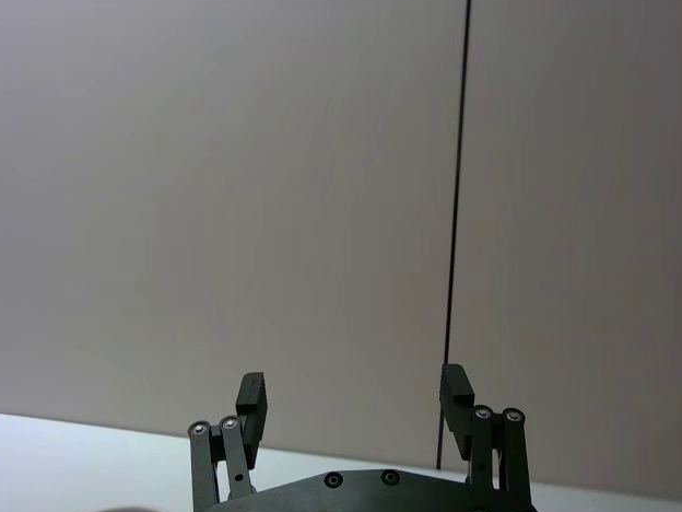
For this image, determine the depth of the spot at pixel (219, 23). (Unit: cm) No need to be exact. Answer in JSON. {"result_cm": 41}
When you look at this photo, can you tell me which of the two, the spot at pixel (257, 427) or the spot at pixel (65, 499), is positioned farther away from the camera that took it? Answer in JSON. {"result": "spot at pixel (65, 499)"}
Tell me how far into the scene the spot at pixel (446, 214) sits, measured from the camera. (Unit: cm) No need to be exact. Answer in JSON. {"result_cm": 40}
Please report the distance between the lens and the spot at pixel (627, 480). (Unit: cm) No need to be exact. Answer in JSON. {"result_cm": 41}
